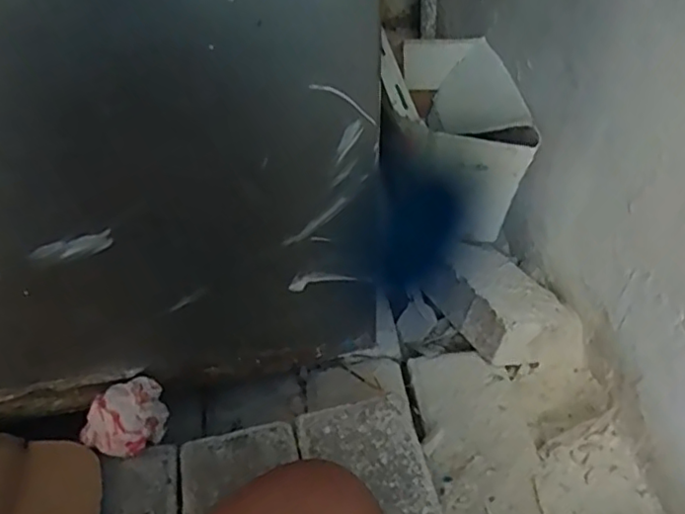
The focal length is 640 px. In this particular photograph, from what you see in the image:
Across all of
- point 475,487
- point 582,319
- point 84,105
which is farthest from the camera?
point 582,319

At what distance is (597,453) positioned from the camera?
0.648m

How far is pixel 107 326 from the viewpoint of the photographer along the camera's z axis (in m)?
0.584

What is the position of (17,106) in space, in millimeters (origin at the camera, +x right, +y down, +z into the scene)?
(-223, -103, 438)

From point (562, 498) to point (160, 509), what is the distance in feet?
1.210

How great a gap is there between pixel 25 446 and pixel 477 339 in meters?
0.469

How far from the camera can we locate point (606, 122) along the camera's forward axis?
2.192 feet

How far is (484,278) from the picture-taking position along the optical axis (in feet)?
2.461

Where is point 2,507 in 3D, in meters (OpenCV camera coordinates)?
(-0.283, 0.209, 0.533)

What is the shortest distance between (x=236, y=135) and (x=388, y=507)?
34.3cm

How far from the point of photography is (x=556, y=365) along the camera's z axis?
746mm

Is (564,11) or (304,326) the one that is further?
(564,11)

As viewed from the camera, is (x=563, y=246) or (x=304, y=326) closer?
(x=304, y=326)

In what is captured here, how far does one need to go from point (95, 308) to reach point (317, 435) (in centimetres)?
23.0

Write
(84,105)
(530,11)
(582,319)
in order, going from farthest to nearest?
1. (530,11)
2. (582,319)
3. (84,105)

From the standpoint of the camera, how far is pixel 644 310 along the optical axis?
1.984 ft

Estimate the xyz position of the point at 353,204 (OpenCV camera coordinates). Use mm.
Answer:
(10, -45, 541)

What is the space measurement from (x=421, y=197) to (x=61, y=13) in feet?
1.679

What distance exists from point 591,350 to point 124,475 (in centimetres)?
50.0

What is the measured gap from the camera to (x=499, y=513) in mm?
587

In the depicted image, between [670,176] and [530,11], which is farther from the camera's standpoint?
[530,11]

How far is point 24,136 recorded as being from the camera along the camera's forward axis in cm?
48.8

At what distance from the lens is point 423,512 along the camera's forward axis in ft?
1.752
